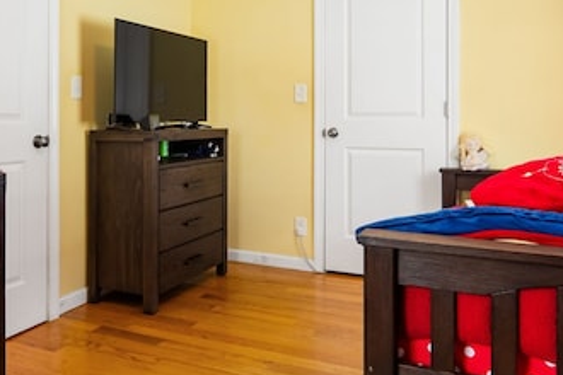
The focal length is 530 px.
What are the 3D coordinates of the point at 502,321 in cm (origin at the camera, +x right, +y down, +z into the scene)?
(46, 28, 123)

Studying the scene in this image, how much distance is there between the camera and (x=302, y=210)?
3.70 metres

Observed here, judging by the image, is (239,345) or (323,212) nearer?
(239,345)

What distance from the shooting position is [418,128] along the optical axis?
3.37 metres

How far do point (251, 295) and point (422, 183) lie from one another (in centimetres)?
126

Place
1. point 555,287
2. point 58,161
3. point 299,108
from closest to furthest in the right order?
1. point 555,287
2. point 58,161
3. point 299,108

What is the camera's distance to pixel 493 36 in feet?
10.4

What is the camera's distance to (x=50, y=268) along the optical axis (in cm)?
268

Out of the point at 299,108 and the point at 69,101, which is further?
the point at 299,108

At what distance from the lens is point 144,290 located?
282 cm

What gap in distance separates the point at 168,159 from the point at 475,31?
1980mm

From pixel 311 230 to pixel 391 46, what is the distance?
1.33 meters

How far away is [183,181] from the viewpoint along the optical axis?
9.92 feet

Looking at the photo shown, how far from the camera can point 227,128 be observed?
3.72 meters

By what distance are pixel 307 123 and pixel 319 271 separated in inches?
39.2

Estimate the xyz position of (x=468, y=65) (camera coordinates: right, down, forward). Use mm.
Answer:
(1111, -745, 3238)

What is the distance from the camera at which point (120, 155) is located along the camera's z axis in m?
2.82

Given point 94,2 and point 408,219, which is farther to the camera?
point 94,2

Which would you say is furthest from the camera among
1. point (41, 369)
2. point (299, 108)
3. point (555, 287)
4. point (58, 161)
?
point (299, 108)

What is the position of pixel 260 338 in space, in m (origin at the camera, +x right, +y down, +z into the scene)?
(-0.11, 0.69, 2.57)

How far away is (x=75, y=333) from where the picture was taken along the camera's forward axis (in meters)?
2.55

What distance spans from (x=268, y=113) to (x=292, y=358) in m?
1.83

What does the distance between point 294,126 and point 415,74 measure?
2.82 feet
